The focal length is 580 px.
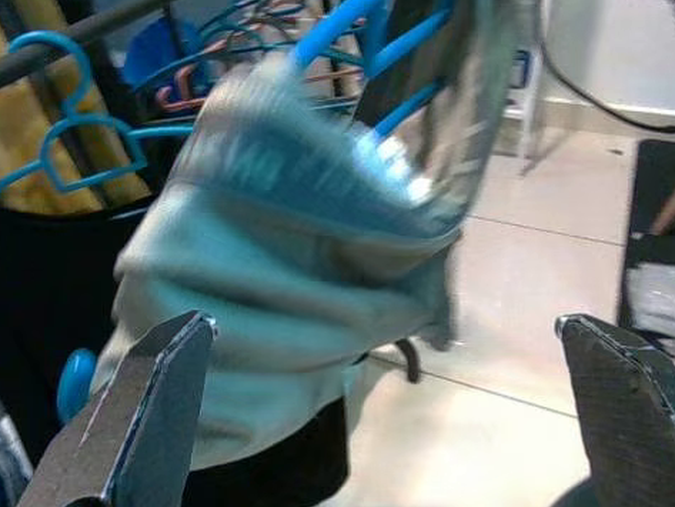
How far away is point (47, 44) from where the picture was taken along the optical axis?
0.394 meters

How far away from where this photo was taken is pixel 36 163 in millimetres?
505

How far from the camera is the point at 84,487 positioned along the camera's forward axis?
0.217 ft

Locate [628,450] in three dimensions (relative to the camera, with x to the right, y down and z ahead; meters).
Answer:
(0.043, 0.029, 0.085)

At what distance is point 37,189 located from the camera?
51.5 cm

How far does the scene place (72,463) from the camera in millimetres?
69

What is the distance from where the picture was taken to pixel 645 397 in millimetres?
82

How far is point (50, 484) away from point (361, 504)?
108.6 cm

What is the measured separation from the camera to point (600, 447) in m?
0.096

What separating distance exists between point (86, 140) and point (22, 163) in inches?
2.47

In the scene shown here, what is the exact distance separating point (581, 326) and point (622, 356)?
0.056 feet

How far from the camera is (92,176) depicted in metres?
0.551

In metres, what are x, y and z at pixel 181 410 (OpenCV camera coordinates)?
(-0.024, 0.024, 0.089)

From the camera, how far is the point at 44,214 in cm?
51.4

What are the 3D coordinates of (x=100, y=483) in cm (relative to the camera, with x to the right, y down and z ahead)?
(-2.7, 2.6, 6.7)
